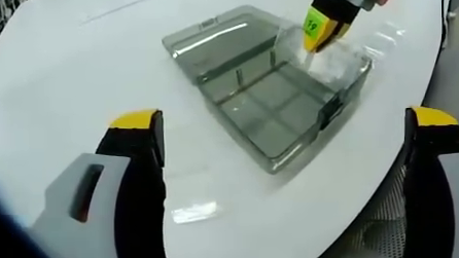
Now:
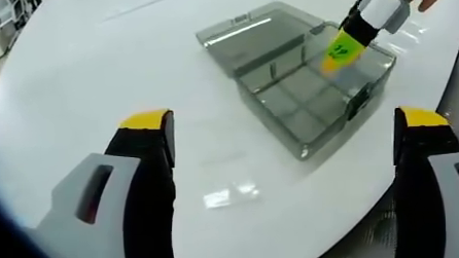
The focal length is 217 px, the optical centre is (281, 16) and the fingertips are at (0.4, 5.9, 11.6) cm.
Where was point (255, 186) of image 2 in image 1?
[224, 201]
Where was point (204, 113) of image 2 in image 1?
[171, 123]
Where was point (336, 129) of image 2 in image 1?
[306, 140]
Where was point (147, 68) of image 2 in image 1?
[116, 75]
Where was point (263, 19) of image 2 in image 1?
[235, 24]
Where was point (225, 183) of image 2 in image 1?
[193, 197]
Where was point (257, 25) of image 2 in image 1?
[230, 30]
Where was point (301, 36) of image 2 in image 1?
[270, 40]
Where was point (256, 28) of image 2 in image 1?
[228, 33]
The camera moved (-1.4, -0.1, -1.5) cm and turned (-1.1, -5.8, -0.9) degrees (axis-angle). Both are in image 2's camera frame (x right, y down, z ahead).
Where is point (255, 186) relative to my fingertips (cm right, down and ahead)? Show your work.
In image 1: (224, 201)
Lens distortion: too large to triangulate
Estimated depth ≈ 15.1 cm
Right of the camera ≈ -2.4 cm
Down from the camera ≈ 15.4 cm
Offset = (right, down, depth) − fingertips = (-2.4, 15.4, 15.1) − (0.4, 5.9, 11.6) = (-2.8, 9.5, 3.5) cm
Between the fingers? no
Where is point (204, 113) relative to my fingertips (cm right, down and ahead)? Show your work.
In image 1: (171, 123)
Lens distortion: too large to triangulate
Estimated depth ≈ 22.2 cm
Right of the camera ≈ -9.0 cm
Down from the camera ≈ 11.2 cm
Offset = (right, down, depth) − fingertips = (-9.0, 11.2, 22.2) − (0.4, 5.9, 11.6) = (-9.4, 5.3, 10.6) cm
Between the fingers? no
